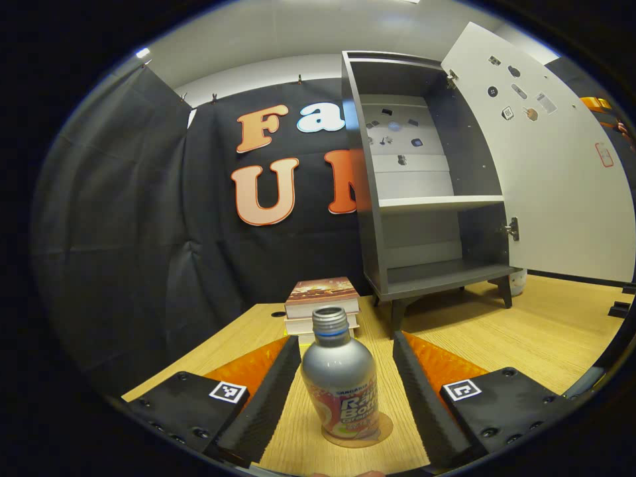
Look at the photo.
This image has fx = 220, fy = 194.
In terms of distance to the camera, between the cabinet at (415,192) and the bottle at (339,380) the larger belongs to the cabinet.
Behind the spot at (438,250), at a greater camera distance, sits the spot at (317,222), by 0.196 meters.
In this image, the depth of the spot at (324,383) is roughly 0.120 meters.
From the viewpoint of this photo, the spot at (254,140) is 0.875 meters away.
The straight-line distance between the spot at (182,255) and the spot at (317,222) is 0.622 meters.
